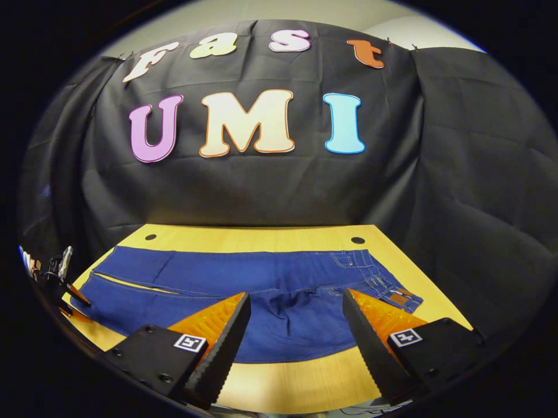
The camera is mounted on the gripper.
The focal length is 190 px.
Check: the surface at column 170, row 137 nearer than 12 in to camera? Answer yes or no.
No.
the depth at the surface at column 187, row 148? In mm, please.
711 mm.
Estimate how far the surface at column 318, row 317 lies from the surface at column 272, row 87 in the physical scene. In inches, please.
35.5 in.
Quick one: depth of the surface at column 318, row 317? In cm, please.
32.4 cm.
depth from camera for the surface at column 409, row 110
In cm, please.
69.7 cm.
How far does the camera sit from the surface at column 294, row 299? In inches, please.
14.5 in.
